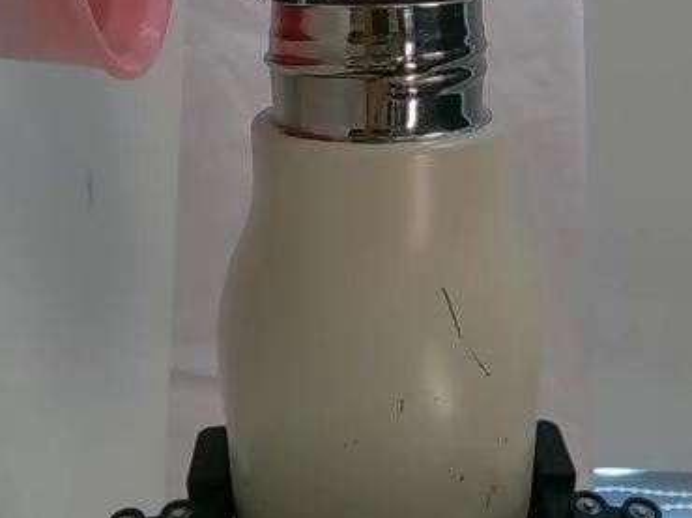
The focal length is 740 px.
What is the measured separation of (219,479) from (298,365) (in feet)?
0.129

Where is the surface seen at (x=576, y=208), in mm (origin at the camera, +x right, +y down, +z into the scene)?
(179, -39, 568)

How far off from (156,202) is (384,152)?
1.183 feet

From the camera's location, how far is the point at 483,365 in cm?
13.9

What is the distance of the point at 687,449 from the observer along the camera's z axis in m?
0.791

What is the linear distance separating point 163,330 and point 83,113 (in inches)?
7.84

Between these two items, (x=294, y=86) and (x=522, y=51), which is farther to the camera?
(x=522, y=51)

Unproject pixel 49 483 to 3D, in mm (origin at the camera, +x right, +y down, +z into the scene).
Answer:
(-122, 92, 308)

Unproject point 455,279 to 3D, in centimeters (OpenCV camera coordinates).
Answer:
(2.0, 0.4, 13.2)

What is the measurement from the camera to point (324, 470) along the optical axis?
0.470 feet

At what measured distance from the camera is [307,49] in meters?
0.124

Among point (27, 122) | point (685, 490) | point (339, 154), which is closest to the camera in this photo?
point (339, 154)

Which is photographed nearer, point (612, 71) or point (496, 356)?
point (496, 356)

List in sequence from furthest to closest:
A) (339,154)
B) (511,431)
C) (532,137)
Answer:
(532,137)
(511,431)
(339,154)

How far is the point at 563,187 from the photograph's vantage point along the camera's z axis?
0.568 metres

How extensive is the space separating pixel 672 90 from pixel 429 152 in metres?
0.768

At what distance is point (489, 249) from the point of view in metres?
0.136

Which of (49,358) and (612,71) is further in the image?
(612,71)

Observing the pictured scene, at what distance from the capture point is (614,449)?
797 mm

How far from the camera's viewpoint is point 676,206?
0.799m

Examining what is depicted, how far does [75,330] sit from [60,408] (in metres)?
0.035

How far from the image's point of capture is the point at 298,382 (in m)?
0.140

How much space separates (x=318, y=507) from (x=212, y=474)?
0.028 metres
